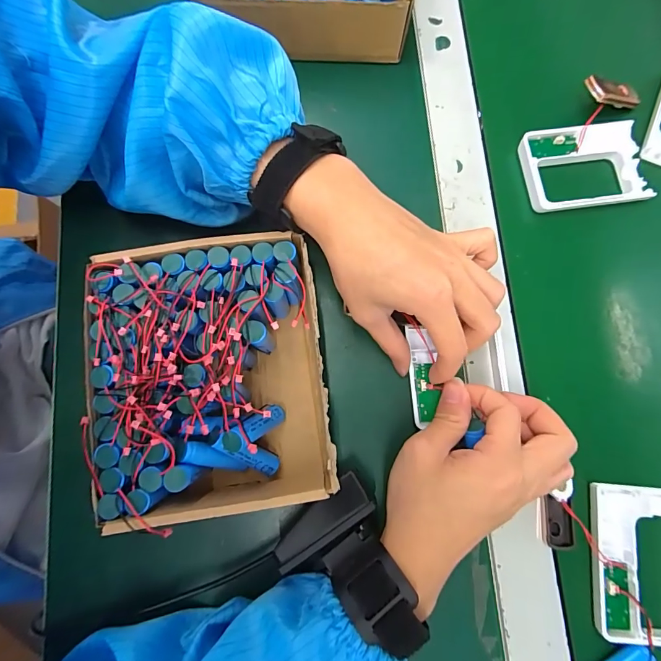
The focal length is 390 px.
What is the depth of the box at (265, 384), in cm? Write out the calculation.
Opposite edges: (182, 240), (218, 516)
True size ≈ 18.0 cm
Size in pixels = sqrt((218 - 182)^2 + (516 - 240)^2) = 278 px
Depth = focal length * true size / size in pixels = 390 * 18.0 / 278 = 25.3 cm
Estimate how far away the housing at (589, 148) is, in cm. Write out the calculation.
Opposite edges: (522, 172), (639, 158)
True size ≈ 9.5 cm
Size in pixels = sqrt((639 - 522)^2 + (172 - 158)^2) = 118 px
Depth = focal length * true size / size in pixels = 390 * 9.5 / 118 = 31.4 cm
